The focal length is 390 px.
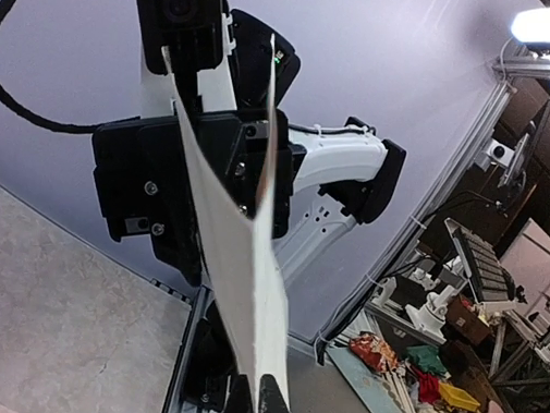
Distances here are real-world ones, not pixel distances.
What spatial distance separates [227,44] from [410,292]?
133.7cm

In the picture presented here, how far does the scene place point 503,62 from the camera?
0.628 meters

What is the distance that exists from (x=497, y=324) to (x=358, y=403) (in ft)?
9.807

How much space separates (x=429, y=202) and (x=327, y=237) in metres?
0.320

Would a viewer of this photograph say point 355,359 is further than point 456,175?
Yes

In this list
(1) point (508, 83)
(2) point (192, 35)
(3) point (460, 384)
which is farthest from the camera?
(3) point (460, 384)

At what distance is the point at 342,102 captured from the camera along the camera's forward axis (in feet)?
2.233

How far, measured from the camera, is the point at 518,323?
3.105 metres

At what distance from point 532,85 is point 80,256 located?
3.939 metres

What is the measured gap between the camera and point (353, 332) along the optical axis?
39.69 inches

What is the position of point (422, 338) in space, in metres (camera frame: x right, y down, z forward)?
(0.532, 0.472, 1.266)

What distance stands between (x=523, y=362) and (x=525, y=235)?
60.63 inches

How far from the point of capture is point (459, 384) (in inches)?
106.23

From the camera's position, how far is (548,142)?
359.3 cm

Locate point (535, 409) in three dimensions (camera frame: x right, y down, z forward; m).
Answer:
(2.329, 1.785, 2.541)

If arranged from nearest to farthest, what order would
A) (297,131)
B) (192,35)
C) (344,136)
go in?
1. (192,35)
2. (297,131)
3. (344,136)

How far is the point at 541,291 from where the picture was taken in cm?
330.8

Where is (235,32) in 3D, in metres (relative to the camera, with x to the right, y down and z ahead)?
(-0.026, -0.121, 0.249)

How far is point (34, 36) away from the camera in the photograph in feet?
1.995

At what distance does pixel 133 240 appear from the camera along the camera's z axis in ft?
2.398

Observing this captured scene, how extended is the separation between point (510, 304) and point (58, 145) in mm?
1083

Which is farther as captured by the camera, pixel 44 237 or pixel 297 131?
pixel 44 237

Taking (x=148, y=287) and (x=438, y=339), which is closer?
(x=148, y=287)
